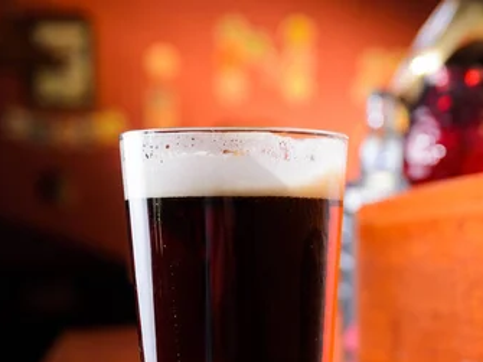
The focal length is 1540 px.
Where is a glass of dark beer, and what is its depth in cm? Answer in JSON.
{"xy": [237, 316], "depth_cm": 58.4}
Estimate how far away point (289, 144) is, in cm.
59.0
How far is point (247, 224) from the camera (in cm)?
58.3
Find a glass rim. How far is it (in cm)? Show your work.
Pixel: (238, 130)
Opposite edges: (123, 133), (348, 136)
Size in pixels = sqrt((348 - 123)**2 + (136 - 133)**2) = 225 px
Real size ~ 8.9 cm
Distance = focal length * real size / size in pixels = 1540 * 8.9 / 225 = 60.9 cm
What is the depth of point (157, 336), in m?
0.59
